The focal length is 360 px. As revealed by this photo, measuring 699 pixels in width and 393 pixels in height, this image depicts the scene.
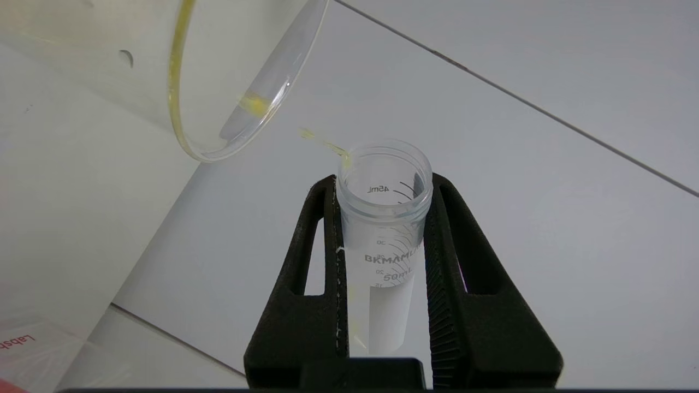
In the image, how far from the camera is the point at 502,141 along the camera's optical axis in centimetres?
39.8

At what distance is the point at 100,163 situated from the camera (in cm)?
21.6

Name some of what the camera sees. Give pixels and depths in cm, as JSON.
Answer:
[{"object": "emptied tube", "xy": [384, 235], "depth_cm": 15.1}]

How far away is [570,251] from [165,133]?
411 millimetres

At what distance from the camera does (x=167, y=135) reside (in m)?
0.270

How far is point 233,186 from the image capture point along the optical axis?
1.189 feet

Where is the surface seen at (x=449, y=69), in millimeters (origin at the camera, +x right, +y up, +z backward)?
(111, 150, -405)

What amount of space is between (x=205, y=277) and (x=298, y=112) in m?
0.194

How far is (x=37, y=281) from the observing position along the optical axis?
0.215m

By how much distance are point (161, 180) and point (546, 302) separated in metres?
0.393

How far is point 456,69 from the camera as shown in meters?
0.406

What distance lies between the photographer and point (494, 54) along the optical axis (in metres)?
0.413

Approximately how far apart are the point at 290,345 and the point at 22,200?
173 millimetres

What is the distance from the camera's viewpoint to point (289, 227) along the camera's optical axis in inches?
14.23

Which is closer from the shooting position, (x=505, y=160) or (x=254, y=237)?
(x=254, y=237)

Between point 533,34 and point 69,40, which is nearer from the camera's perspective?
point 69,40

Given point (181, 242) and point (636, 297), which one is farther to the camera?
point (636, 297)

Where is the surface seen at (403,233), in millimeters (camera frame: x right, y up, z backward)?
(22, -14, -151)
